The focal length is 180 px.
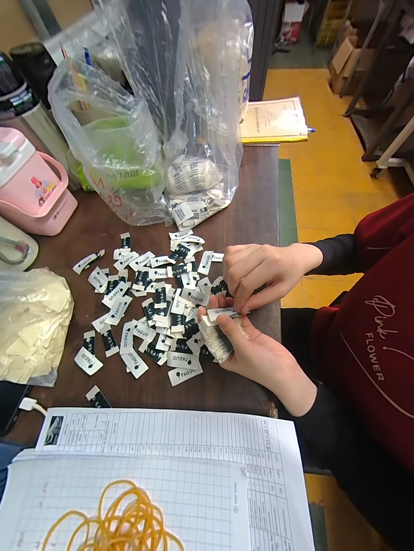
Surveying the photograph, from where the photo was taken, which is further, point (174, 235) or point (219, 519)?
point (174, 235)

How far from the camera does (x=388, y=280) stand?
0.234m

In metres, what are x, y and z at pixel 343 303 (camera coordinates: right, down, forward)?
(0.236, 0.049, 0.313)

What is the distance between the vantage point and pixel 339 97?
5.678ft

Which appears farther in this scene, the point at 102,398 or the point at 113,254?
the point at 113,254

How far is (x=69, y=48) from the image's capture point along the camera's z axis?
0.478 metres

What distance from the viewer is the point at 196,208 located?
359 millimetres

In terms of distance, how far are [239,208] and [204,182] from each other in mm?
92

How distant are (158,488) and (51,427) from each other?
14.2 centimetres

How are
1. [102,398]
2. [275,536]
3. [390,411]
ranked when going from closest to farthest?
[275,536]
[390,411]
[102,398]

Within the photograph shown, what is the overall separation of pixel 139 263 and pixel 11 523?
321 mm

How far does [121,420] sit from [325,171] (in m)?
1.901

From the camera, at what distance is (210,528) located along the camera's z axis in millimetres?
178

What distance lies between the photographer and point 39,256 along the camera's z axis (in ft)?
1.184

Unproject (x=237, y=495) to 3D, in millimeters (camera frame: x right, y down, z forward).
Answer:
(32, 228, 187)

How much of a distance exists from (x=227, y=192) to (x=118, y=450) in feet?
1.488

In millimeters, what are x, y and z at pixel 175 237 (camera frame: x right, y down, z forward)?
(-63, -77, 364)

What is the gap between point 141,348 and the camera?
278 millimetres

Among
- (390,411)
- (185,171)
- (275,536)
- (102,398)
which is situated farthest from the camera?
(185,171)

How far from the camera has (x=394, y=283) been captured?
228 millimetres

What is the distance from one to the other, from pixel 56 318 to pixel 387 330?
0.455m

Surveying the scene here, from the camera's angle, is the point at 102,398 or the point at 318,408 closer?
the point at 318,408

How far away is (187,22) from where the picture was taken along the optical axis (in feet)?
1.059
